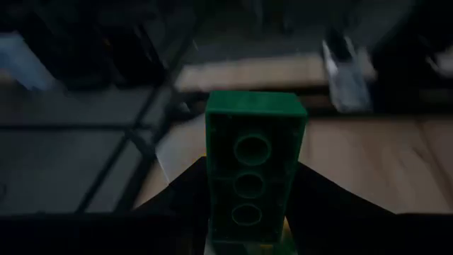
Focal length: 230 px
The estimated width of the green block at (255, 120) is 30 millimeters.
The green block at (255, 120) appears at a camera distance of 70 millimeters.
